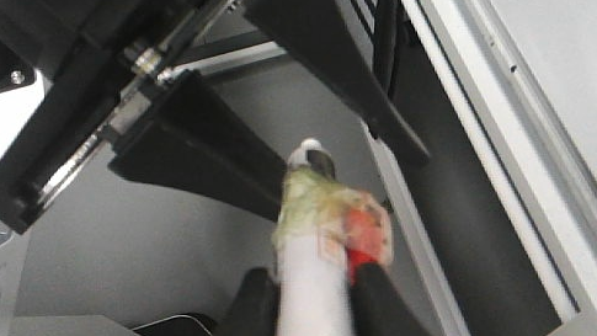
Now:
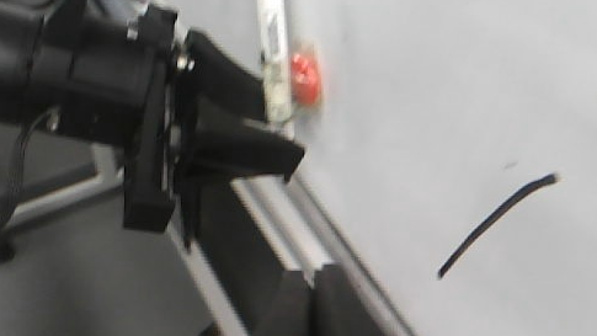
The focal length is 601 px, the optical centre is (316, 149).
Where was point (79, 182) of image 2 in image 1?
[269, 40]
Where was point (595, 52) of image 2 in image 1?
out of view
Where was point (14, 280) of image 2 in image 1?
hidden
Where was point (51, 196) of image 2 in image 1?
[242, 50]
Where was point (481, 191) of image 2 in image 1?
out of view
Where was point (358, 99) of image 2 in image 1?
out of view
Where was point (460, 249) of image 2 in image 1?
out of view
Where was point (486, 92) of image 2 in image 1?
out of view
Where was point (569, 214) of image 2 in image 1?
out of view
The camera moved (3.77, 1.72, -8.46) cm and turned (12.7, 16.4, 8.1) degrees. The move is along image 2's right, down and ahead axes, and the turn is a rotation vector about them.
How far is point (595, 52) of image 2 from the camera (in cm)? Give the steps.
In image 1: out of view, so can't triangulate
Depth ≈ 17.7 cm
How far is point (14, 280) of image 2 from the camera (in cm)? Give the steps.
In image 1: hidden, so can't triangulate
Depth ≈ 121.4 cm
